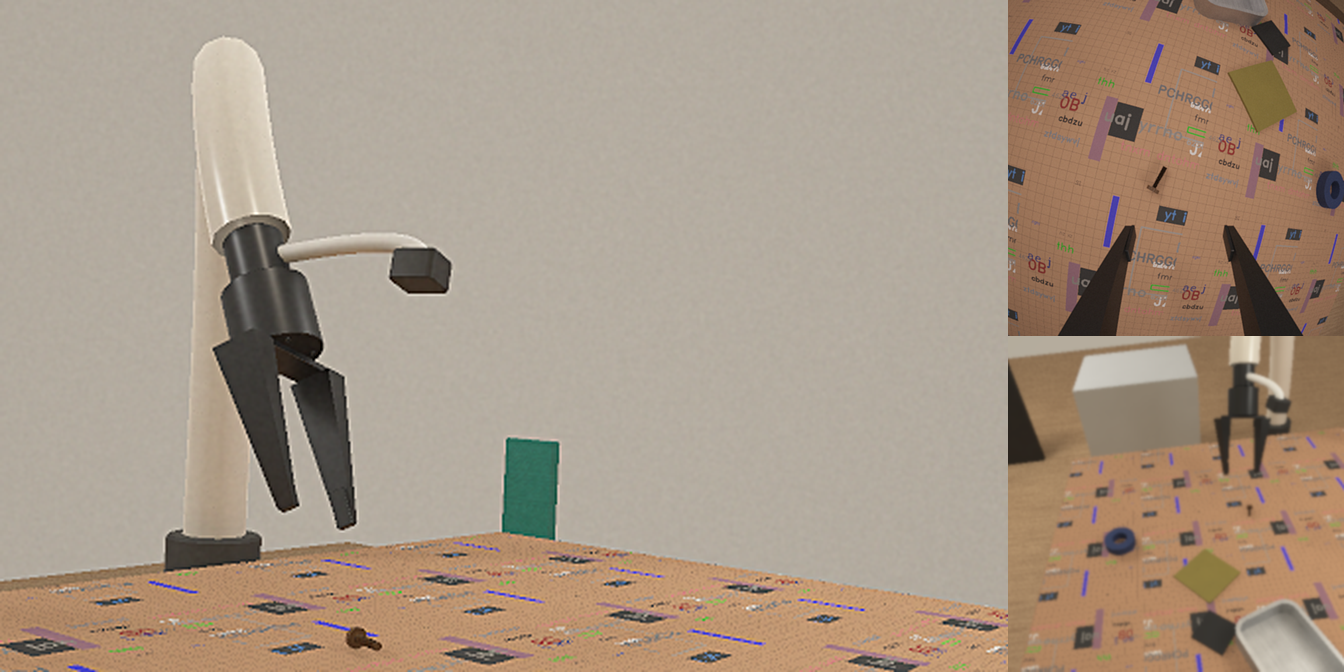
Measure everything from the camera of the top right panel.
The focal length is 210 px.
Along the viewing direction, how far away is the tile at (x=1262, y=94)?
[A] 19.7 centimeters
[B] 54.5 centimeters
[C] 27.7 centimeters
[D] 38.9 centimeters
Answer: C
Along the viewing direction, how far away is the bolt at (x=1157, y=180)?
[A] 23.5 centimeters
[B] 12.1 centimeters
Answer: A
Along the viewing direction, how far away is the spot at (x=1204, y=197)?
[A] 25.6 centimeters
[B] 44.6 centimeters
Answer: A
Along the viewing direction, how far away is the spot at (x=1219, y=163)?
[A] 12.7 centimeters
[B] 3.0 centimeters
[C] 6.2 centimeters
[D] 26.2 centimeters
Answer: D
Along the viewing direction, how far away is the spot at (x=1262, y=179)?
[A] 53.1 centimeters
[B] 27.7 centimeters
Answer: B
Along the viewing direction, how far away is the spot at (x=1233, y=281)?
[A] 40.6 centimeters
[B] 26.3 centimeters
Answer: B
